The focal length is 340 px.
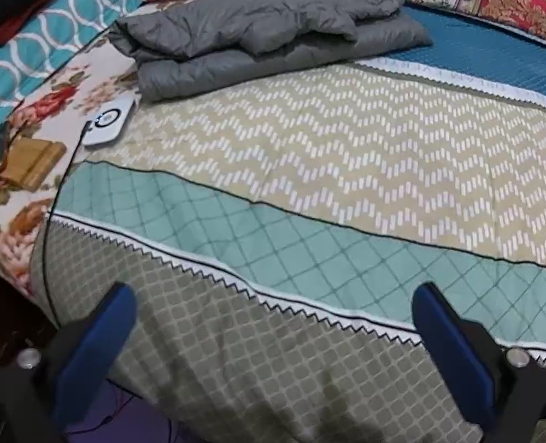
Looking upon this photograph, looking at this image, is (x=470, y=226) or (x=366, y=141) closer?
(x=470, y=226)

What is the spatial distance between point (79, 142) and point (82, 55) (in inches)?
13.78

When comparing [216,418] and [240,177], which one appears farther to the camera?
[240,177]

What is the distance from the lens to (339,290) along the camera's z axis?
25.2 centimetres

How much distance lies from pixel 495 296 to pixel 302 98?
0.304 metres

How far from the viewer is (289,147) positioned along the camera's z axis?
0.337 meters

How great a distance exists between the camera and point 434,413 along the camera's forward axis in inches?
7.28

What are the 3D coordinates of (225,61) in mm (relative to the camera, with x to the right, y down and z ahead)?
(-60, -204, 394)

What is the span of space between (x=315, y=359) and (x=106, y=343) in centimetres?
16.3

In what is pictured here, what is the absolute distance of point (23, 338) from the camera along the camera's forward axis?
0.538 meters

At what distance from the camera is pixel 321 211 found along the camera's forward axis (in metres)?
0.297

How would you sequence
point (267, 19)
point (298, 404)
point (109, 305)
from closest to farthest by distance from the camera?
point (109, 305)
point (298, 404)
point (267, 19)

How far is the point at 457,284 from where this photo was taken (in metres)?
0.243

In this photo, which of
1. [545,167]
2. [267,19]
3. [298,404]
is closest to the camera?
[298,404]

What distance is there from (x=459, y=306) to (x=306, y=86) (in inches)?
12.28

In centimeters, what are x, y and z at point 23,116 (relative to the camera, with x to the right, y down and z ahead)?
(-43.4, -17.4, 44.4)

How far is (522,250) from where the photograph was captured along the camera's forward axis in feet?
0.816

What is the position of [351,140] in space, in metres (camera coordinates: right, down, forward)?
(0.084, -0.086, 0.346)

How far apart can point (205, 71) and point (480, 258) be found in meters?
0.375

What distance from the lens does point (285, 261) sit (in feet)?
0.879

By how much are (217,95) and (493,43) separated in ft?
1.751

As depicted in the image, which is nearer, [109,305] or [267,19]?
[109,305]

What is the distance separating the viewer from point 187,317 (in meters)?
0.230
